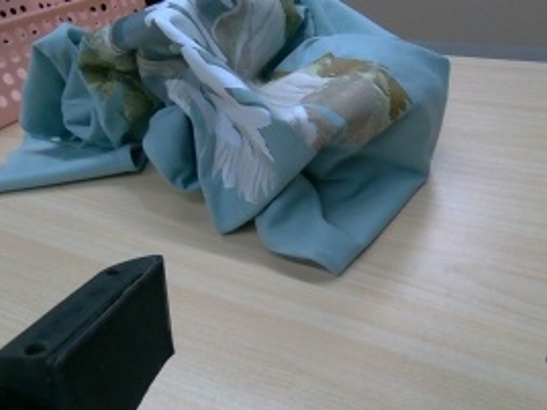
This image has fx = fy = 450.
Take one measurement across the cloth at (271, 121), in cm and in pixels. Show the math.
Physical span ≈ 28.3 cm
Opposite edges: (31, 65), (430, 159)
Span in the image = √((430 − 31)² + (159 − 65)²) = 410 px
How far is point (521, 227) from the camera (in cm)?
25.8
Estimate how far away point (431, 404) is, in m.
0.177
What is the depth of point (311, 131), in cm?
21.3
